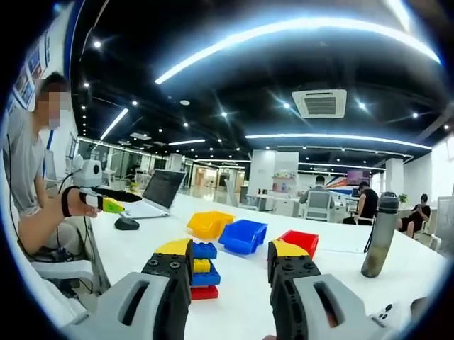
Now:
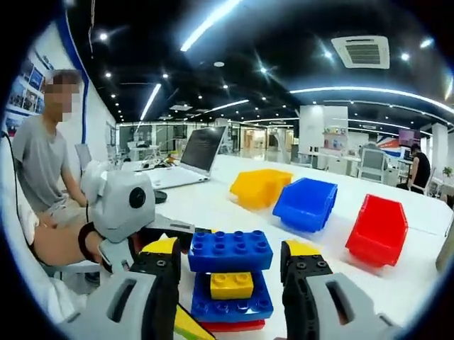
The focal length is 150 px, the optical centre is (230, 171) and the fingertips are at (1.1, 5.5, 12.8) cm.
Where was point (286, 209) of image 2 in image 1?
[228, 239]
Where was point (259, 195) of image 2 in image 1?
[210, 230]
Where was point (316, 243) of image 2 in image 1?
[250, 261]
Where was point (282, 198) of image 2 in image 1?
[225, 232]
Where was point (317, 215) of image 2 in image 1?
[249, 243]
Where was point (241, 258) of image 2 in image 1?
[204, 252]
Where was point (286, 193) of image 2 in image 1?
[228, 229]
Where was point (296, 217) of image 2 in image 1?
[234, 244]
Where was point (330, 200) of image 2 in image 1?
[257, 234]
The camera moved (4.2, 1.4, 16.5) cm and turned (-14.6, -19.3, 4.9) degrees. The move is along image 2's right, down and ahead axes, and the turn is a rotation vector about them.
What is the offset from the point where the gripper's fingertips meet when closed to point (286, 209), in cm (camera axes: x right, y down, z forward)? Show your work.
In image 1: (228, 239)
Lens distortion: too large to triangulate
Depth by eye ≈ 29.2 cm
Right of the camera ≈ 11.8 cm
Down from the camera ≈ 8.0 cm
From the fingertips = (right, down, depth) - fingertips = (11.8, 8.0, 29.2) - (1.1, 5.5, 12.8) = (10.7, 2.5, 16.4) cm
Between the fingers? no
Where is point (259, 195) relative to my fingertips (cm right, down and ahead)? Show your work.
In image 1: (210, 230)
Lens distortion: small
Without the rotation = (210, 230) rotated by (14.6, 19.3, -4.9) degrees = (264, 189)
Parallax in y = 189 - 195 = -6 px, too small to triangulate
Depth by eye ≈ 37.5 cm
Right of the camera ≈ 7.6 cm
Down from the camera ≈ 6.1 cm
From the fingertips = (right, down, depth) - fingertips = (7.6, 6.1, 37.5) - (1.1, 5.5, 12.8) = (6.5, 0.6, 24.7) cm
Between the fingers? no
